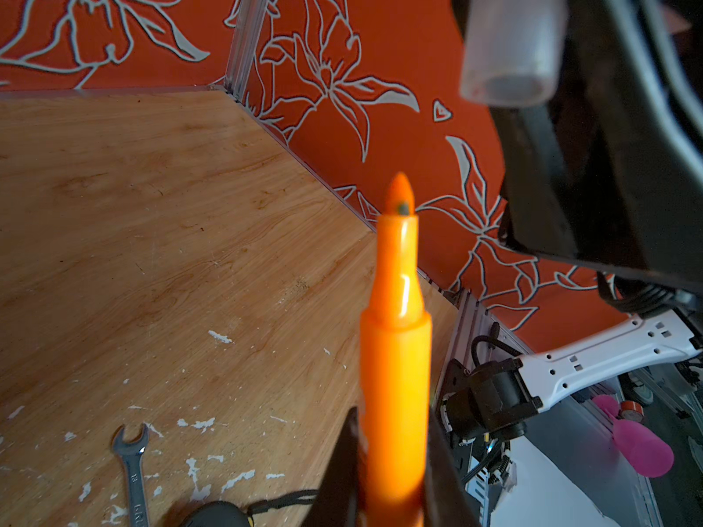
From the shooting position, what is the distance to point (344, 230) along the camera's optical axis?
2.004 ft

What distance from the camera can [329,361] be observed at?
430mm

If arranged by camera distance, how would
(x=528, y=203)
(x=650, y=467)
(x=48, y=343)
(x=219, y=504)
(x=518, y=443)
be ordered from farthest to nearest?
(x=650, y=467) → (x=518, y=443) → (x=48, y=343) → (x=219, y=504) → (x=528, y=203)

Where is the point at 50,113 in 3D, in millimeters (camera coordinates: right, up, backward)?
(-413, 195, -451)

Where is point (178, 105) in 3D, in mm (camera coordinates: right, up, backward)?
(-323, 280, -587)

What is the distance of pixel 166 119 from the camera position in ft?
1.808

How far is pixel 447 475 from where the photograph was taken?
0.068m

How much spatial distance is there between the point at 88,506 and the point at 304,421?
0.606 feet

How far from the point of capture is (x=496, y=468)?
454 mm

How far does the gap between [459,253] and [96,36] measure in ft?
2.423

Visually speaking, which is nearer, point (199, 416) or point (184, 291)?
point (199, 416)

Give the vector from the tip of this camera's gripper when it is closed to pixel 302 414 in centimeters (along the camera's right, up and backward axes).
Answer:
(-6.6, -12.4, -28.0)

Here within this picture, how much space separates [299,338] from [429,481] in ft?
1.228

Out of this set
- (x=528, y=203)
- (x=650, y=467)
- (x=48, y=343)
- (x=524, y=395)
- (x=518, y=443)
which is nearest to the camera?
(x=528, y=203)

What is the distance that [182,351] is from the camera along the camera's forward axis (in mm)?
357

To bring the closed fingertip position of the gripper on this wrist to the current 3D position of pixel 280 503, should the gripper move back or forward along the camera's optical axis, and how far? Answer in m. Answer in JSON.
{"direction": "forward", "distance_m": 0.217}

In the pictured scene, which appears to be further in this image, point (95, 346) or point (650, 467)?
point (650, 467)

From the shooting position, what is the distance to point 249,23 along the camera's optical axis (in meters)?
0.649

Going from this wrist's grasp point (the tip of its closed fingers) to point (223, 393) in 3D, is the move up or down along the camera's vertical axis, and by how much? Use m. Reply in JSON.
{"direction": "down", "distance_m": 0.087}

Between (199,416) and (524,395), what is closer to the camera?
(199,416)

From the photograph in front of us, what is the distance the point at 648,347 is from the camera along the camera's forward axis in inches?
12.37

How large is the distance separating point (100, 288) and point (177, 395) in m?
0.141

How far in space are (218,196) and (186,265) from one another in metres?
0.138

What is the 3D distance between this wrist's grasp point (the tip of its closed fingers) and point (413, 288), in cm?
6.0

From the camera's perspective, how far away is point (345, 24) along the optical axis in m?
0.571

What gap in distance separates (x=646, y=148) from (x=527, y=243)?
49 millimetres

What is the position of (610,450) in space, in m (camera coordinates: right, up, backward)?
(0.577, -0.391, -0.610)
